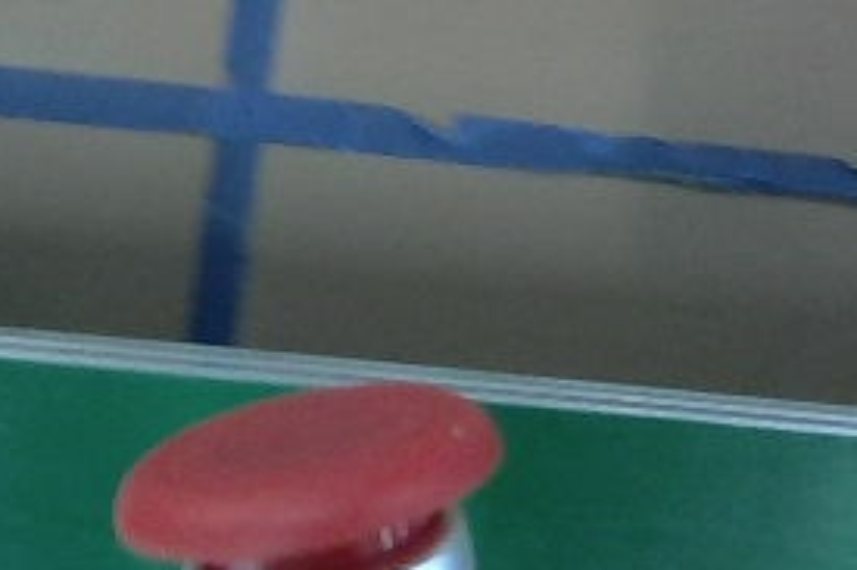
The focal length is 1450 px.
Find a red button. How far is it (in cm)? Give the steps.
Position in the image: (313, 499)
Opposite edges: (117, 516), (504, 446)
Size in the image = √((504 - 117)² + (516 - 446)²) = 393 px
Physical size ≈ 3.9 cm
Distance = focal length · physical size / size in the image = 1450 · 3.9 / 393 = 14.4 cm
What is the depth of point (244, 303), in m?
0.290
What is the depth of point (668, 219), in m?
0.290
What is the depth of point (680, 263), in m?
0.291
